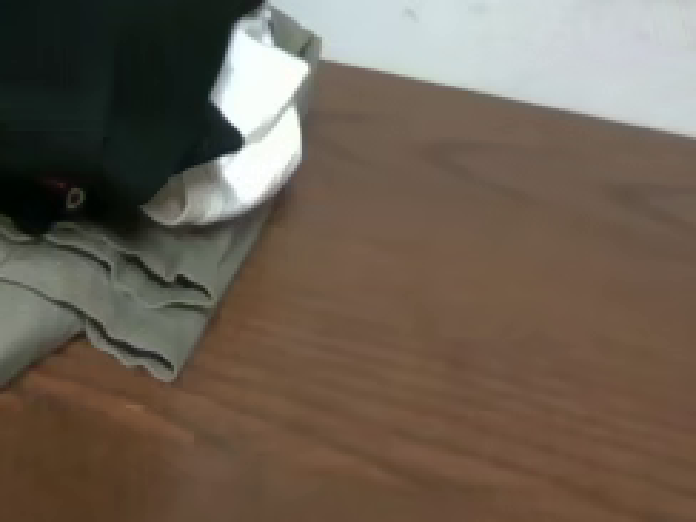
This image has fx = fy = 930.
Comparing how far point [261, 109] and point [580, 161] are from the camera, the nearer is point [261, 109].
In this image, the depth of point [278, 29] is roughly forty-five centimetres.
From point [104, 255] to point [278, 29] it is seventeen centimetres.
